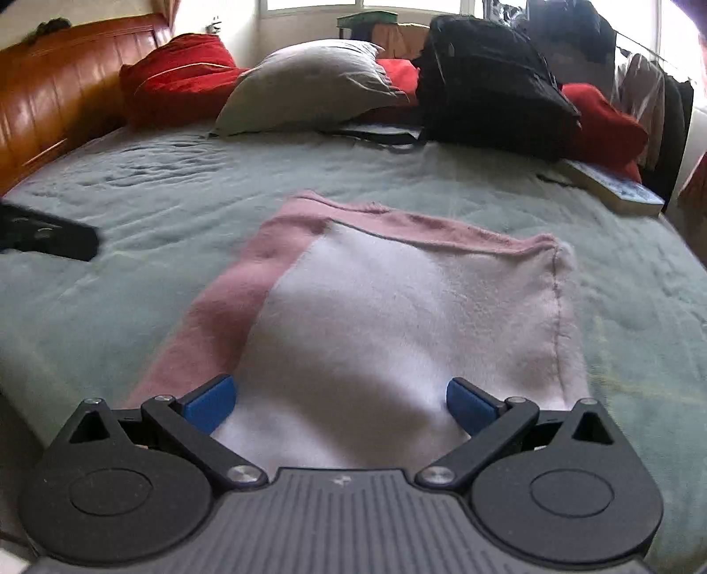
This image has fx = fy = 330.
1. Please determine how far apart the point at (184, 304) and the pink-and-white garment @ (389, 318) are. Give it in cm.
15.7 cm
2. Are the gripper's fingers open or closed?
The gripper's fingers are open, with a wide gap between them.
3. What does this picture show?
A gripper is positioned over a bed with a piece of fabric lying on it, with pillows, a bag and hanging clothes in the background.
4. Determine whether the point at (184, 304) or the point at (142, 490) is closer to the camera.
the point at (142, 490)
5. In three-dimensional space, how far apart are the point at (243, 286) and the point at (346, 350) in cm?
7.0 cm
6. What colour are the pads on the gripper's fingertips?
Blue
7. Along the viewing direction, how far away is the pink-and-white garment @ (389, 318) in cm?
17.1 cm
